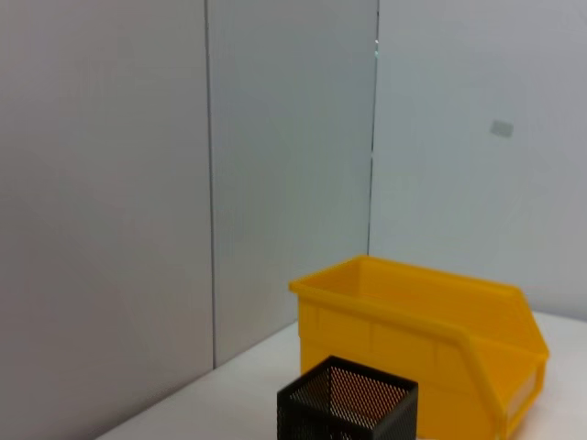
Note to self: check how much farther pixel [572, 101] is from the camera than pixel [141, 335]. about 8.9 inches
Note to self: check how much farther pixel [348, 104] is from the camera than pixel [264, 137]. about 6.4 inches
Note to self: check how much farther pixel [215, 357] is from the camera than pixel [94, 63]. about 7.0 inches
Camera distance of pixel [267, 291]? about 27.9 inches
Distance between pixel [264, 137] and pixel [215, 357] please about 10.4 inches
Judging from the image, how far is pixel [572, 101] from pixel [267, 291]? about 19.3 inches
